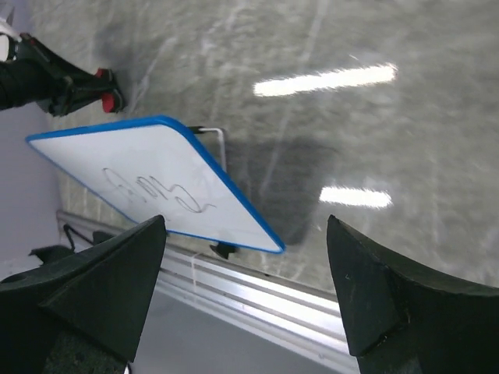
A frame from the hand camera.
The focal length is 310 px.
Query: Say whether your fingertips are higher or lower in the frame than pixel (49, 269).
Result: higher
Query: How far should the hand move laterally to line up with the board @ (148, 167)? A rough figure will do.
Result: left: 98 mm
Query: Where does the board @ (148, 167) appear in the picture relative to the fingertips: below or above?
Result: above
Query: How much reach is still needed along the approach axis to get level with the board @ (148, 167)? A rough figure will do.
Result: approximately 119 mm
